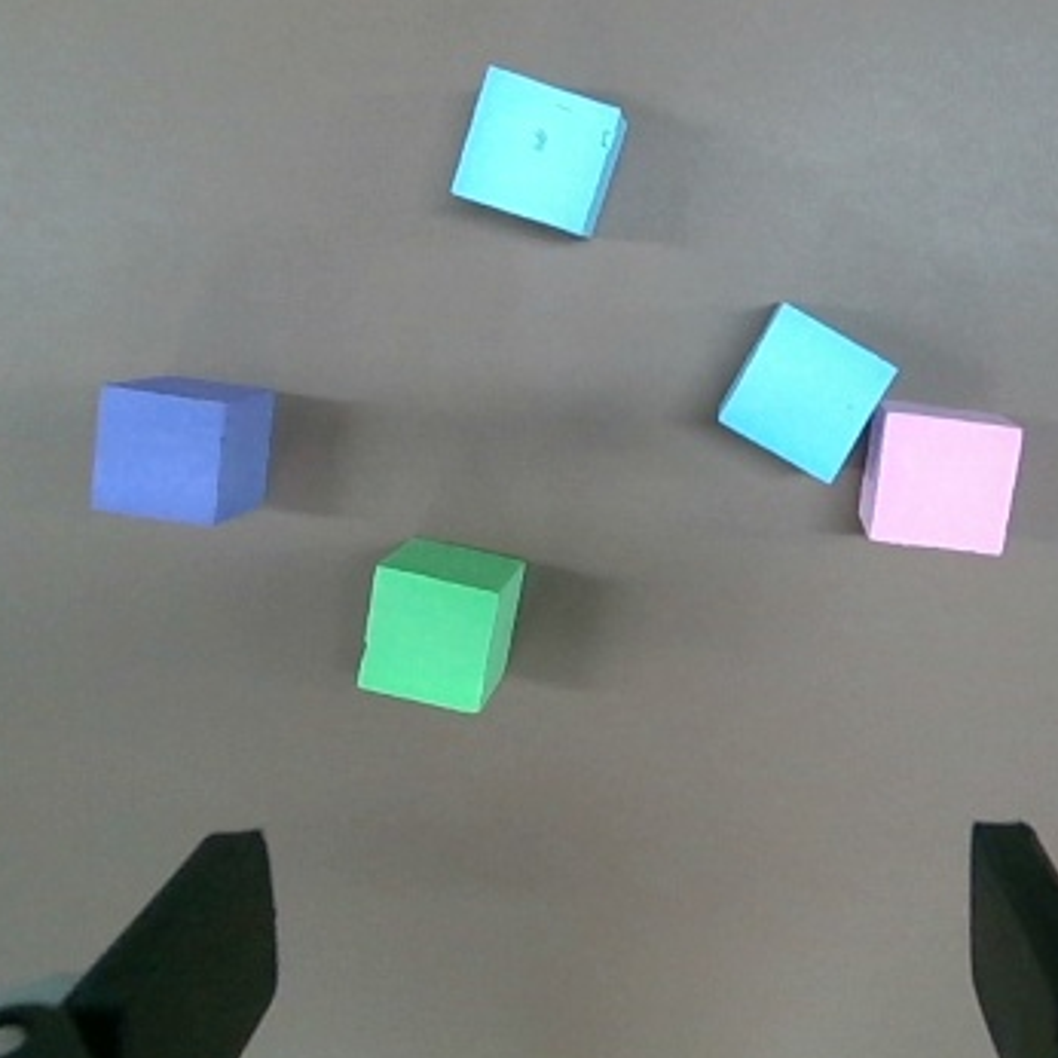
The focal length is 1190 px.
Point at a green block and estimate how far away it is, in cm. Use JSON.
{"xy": [444, 597], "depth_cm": 53.4}
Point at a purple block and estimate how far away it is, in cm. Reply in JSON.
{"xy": [181, 441], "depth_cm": 54.1}
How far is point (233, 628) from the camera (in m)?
0.613
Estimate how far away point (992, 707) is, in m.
0.600
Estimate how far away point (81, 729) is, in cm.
62.0
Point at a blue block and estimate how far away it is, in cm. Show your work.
Pixel: (805, 395)
Edge pixels: (773, 450), (840, 333)
Span in pixels = sqrt((840 - 773)^2 + (450 - 333)^2) = 135 px
True span: about 6.1 cm
Distance = focal length * true span / span in pixels = 1190 * 6.1 / 135 = 53.8 cm
